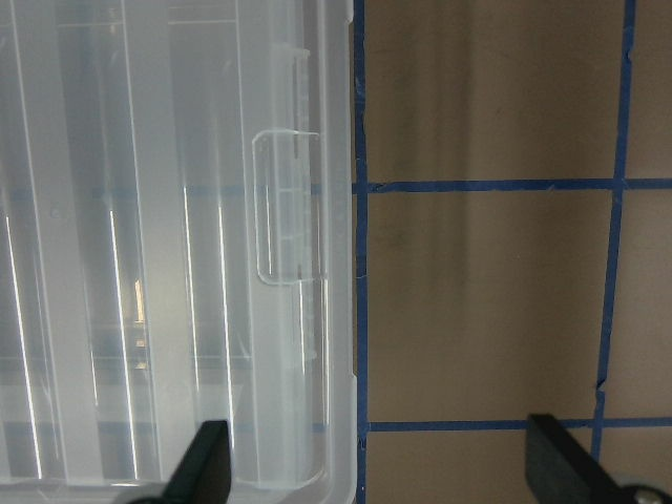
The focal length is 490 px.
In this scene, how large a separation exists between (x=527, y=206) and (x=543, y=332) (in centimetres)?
12.5

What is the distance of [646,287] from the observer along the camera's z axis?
1.532 feet

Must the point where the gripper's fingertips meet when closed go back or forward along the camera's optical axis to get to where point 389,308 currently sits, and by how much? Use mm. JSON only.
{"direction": "forward", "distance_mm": 312}

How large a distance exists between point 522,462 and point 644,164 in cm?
31.5

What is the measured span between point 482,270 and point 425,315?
0.07 meters

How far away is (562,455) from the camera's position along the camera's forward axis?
0.12 meters

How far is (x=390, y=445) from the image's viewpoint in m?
0.50

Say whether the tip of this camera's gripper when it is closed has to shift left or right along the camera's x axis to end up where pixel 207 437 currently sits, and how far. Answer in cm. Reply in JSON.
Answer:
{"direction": "left", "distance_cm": 4.8}

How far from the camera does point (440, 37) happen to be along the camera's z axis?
428mm

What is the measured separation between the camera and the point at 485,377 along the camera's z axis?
48.4 cm

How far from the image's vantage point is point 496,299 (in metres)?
0.47

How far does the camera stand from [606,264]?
463 mm

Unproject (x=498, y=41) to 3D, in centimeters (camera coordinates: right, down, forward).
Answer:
(14.0, -18.5, 42.8)

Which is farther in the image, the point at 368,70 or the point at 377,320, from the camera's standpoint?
the point at 377,320

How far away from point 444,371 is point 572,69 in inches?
11.90

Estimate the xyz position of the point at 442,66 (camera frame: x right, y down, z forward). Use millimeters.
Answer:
(92, -164, 432)

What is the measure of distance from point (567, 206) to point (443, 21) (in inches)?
7.94

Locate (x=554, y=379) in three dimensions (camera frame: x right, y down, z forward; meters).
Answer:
(0.215, 0.127, 0.484)

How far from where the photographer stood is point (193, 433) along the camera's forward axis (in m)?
0.41

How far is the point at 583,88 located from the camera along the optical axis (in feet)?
1.43

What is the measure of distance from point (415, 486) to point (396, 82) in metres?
0.40

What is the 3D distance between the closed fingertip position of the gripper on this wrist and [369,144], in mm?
325

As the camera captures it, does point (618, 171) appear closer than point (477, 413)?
Yes

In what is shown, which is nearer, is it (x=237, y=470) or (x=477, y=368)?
(x=237, y=470)

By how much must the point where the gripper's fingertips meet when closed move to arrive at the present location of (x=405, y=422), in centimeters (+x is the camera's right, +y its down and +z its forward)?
(5.6, 11.5, 33.3)
